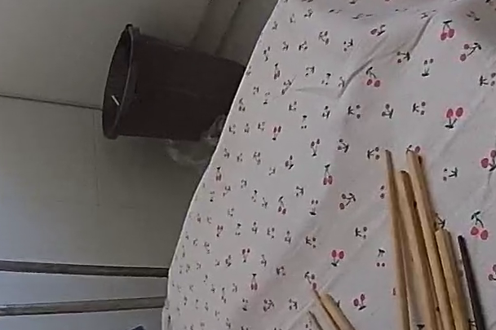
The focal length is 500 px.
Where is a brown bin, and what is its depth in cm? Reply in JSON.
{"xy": [163, 90], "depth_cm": 100.5}
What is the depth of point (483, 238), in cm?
29.0
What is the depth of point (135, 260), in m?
1.000
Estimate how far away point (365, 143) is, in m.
0.385
